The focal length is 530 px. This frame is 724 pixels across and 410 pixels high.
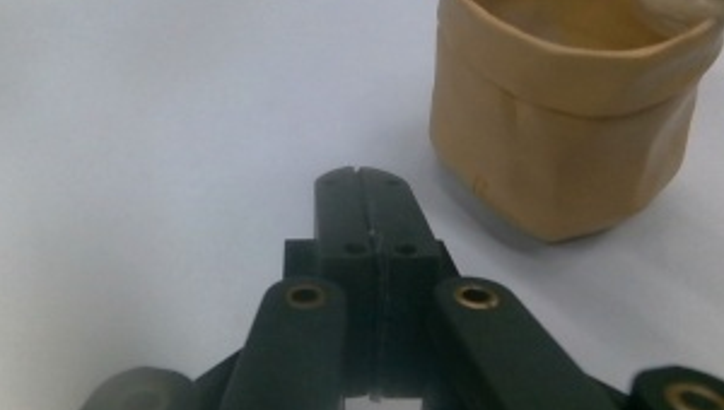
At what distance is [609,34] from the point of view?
0.183 m

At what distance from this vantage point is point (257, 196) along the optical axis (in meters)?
0.210

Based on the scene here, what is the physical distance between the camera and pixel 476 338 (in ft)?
0.210

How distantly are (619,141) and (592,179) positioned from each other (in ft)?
0.050

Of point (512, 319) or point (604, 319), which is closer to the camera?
point (512, 319)

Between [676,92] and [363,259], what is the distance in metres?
0.114

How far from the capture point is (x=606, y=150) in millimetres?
153

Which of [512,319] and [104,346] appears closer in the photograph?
[512,319]

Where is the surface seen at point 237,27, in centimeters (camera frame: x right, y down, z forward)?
(-6.8, -9.7, 27.6)

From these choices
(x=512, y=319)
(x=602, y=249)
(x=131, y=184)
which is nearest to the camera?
(x=512, y=319)

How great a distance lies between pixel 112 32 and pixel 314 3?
11.8cm

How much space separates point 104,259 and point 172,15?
160 mm

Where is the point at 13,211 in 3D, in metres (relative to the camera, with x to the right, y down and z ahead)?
(-0.151, 0.003, 0.213)

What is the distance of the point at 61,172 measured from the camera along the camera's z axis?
22.4 centimetres

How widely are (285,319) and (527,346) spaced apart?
0.029m

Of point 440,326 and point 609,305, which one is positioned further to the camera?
point 609,305

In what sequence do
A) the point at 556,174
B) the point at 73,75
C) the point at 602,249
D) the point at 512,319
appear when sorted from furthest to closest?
the point at 73,75
the point at 602,249
the point at 556,174
the point at 512,319

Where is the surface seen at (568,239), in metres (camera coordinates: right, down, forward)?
(0.071, 0.012, 0.191)

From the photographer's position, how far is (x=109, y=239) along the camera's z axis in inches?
7.93

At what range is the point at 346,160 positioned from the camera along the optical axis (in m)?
0.218

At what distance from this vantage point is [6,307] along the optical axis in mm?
186

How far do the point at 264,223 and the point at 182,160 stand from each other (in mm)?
53

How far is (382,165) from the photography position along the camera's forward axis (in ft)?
0.705
